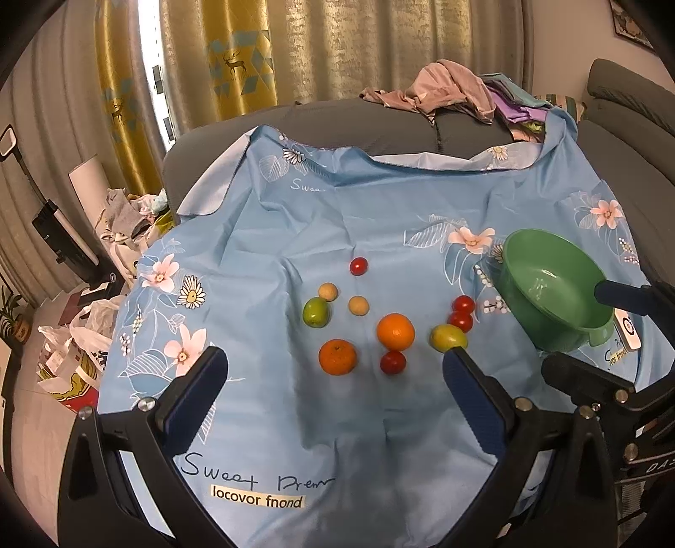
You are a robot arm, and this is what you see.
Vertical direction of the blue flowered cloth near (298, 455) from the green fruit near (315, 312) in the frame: down
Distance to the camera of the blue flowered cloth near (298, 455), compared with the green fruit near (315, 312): closer.
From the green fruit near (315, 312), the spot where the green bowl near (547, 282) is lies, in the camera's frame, 38.4 centimeters to the right, 3.4 centimeters up and 1.8 centimeters forward.
